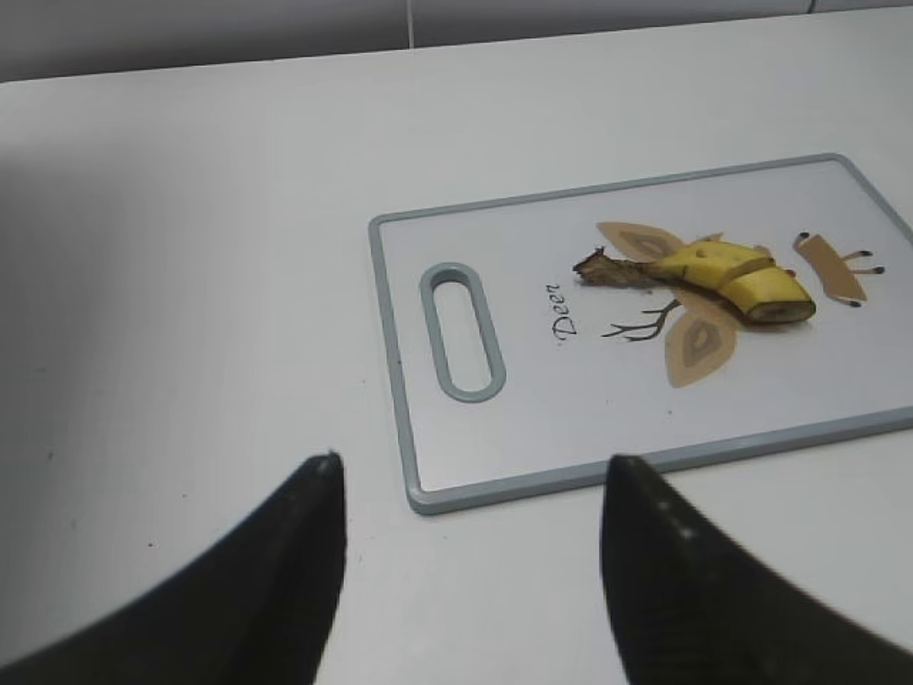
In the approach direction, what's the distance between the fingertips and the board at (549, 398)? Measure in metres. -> The board at (549, 398): 0.258 metres.
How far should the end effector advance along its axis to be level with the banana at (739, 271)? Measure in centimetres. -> Around 30.9 centimetres forward.
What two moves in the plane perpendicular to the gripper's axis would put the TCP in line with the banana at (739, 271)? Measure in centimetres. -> Go 16.5 centimetres to the right and 4.9 centimetres down.
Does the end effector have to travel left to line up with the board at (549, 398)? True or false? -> False
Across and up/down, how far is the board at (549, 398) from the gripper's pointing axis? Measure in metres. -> In the tool frame, pointing the fingers straight at the board at (549, 398) calls for a shift of 0.047 metres to the right and 0.109 metres down.
